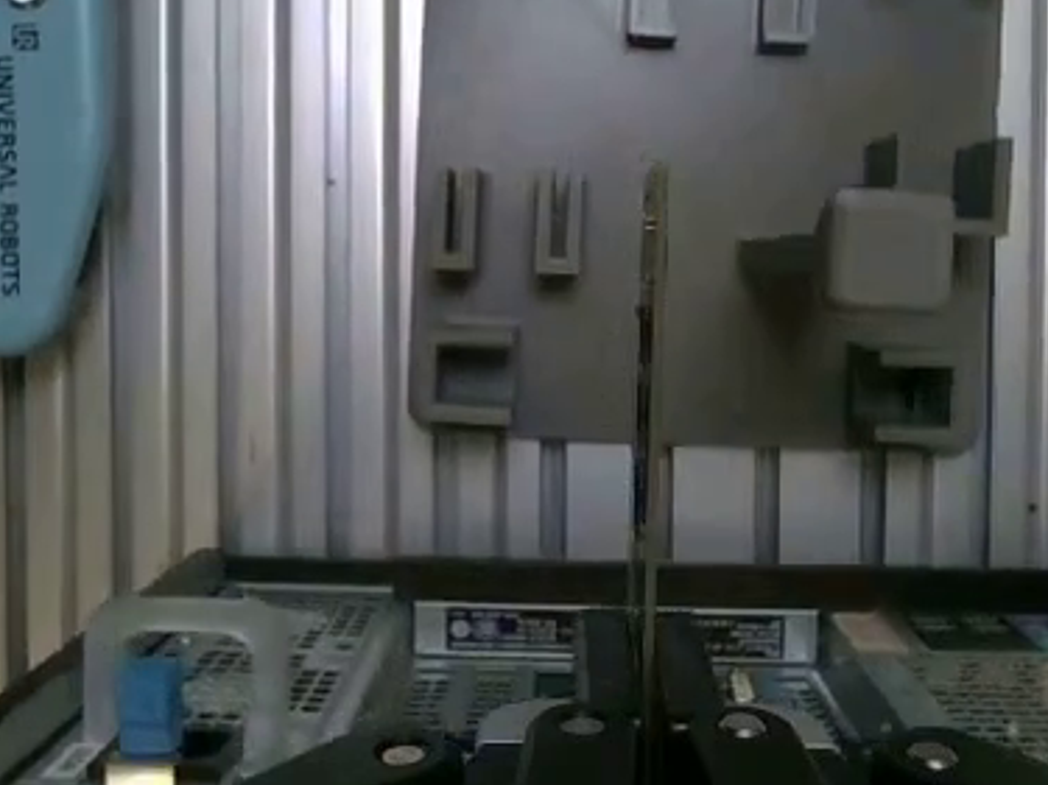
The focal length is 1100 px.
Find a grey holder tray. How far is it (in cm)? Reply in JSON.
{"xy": [764, 18], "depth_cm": 38.5}
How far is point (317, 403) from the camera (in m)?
0.40
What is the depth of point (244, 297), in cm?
40.2
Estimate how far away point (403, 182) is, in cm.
40.1
